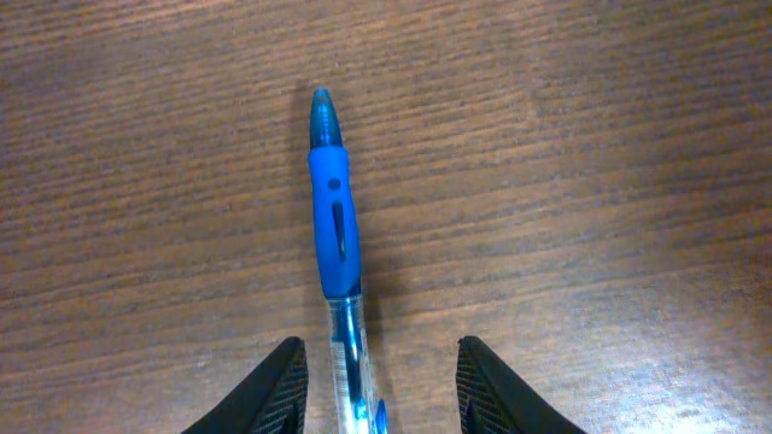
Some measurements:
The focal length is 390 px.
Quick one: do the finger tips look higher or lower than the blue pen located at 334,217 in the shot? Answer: lower
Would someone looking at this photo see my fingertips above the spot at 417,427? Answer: yes
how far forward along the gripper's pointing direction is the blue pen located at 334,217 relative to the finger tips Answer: 2.3 cm
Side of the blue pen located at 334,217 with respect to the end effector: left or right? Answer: left
